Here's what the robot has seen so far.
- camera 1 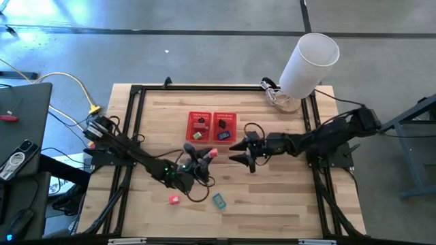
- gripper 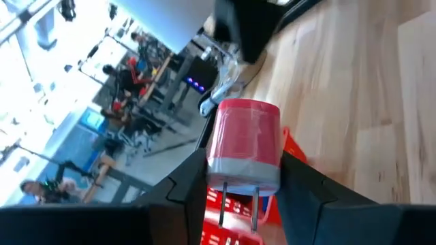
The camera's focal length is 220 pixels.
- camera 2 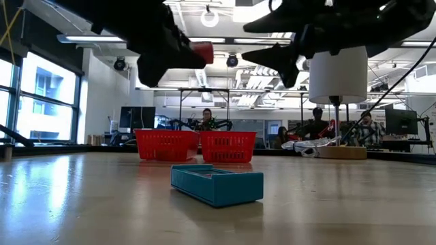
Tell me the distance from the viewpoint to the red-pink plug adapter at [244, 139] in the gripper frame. about 85 mm
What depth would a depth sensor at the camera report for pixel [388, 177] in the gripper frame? about 198 mm
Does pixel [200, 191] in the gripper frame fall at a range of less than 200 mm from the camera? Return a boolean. true
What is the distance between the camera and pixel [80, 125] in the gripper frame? about 3789 mm
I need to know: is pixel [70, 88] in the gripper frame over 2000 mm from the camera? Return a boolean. true
